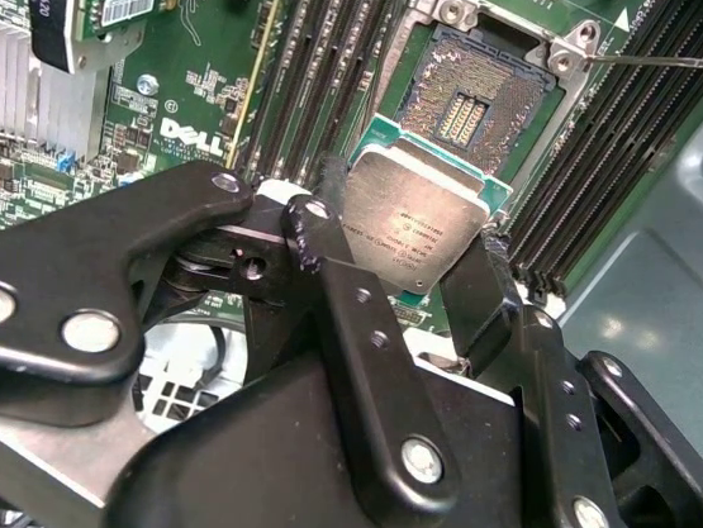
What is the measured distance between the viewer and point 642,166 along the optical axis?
20.4 centimetres

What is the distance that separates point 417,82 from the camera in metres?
0.190

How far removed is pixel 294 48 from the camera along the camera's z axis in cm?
18.6

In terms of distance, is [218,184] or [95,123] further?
[95,123]

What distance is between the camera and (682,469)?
91 mm

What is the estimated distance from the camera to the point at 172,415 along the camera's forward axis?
28.2 centimetres

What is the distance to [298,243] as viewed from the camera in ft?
0.337

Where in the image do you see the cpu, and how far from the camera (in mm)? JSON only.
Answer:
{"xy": [424, 215], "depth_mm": 134}

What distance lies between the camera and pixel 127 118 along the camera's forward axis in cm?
20.6

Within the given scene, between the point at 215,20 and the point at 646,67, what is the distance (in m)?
0.165

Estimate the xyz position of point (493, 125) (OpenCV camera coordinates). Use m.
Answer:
(0.057, -0.056, 0.198)

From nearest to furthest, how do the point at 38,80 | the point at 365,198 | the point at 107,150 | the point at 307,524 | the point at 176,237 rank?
the point at 307,524 < the point at 176,237 < the point at 365,198 < the point at 38,80 < the point at 107,150

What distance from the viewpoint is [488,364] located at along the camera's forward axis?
4.73 inches

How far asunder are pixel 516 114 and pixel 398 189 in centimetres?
9.2

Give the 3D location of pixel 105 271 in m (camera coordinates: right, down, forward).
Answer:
(-0.035, 0.001, 0.073)

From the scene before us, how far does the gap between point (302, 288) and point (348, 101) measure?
0.392 feet

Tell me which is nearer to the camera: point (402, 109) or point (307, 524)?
point (307, 524)

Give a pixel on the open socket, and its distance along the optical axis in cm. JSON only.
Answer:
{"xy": [474, 96], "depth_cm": 19.2}

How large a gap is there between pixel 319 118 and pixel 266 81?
0.081 ft
